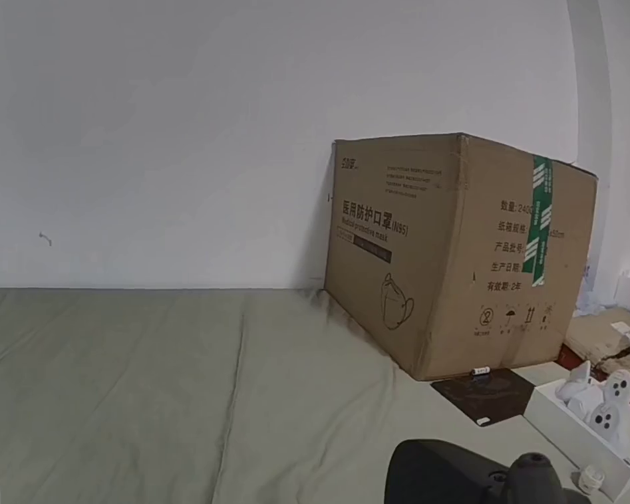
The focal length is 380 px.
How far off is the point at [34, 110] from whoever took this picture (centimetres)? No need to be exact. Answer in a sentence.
The point at [34, 110] is at a depth of 85 cm.
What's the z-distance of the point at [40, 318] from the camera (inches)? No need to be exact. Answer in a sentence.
The estimated depth of the point at [40, 318] from the camera is 30 in.
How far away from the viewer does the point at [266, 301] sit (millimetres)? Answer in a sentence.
The point at [266, 301] lies at roughly 1107 mm from the camera.
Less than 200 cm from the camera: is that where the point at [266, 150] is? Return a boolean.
true
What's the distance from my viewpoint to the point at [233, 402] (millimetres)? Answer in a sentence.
The z-distance from the camera to the point at [233, 402] is 600 mm.
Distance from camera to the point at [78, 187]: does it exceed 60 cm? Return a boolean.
true
